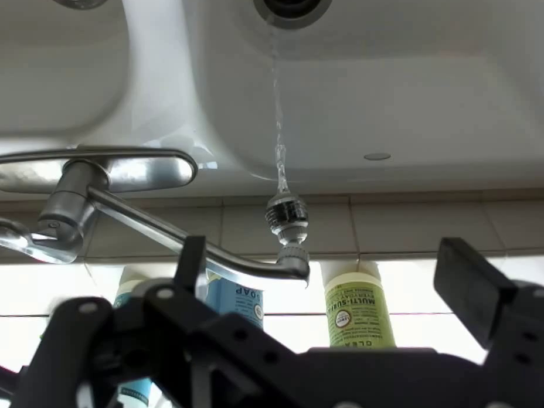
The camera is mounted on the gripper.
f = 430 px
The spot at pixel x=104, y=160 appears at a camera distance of 466 mm.
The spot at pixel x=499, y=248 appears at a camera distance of 492 mm.
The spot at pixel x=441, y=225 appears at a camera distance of 510 mm.
